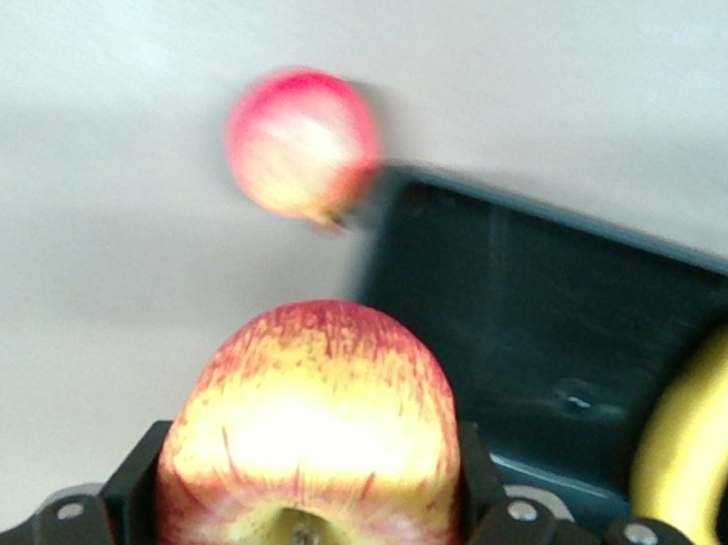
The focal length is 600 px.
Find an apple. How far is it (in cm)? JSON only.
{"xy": [310, 456], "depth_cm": 11.2}
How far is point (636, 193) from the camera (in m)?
0.34
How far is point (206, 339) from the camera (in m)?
0.40
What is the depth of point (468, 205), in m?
0.35
